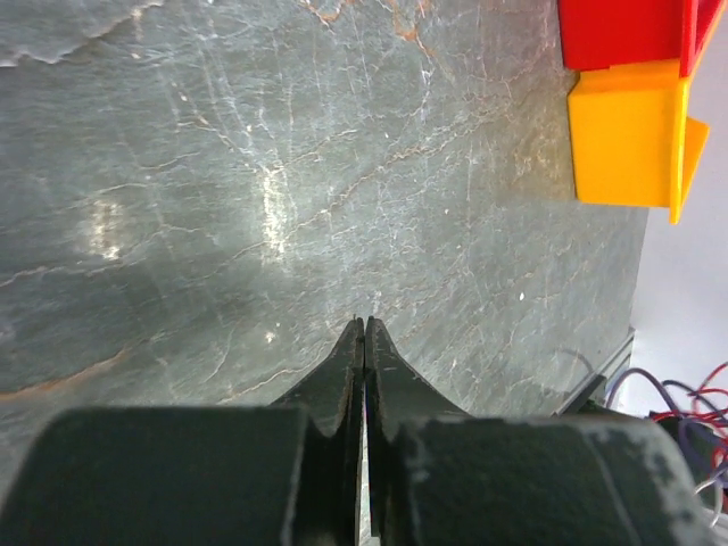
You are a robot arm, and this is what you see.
Q1. How far in the gripper's pointing direction does the red bin at (620,32) lie beyond the fingertips, in centimetres? Reply in plain English.
A1. Close to 22.1 cm.

Q2. does the tool need to go right to center on the red bin at (620,32)
Yes or no?
A2. Yes.

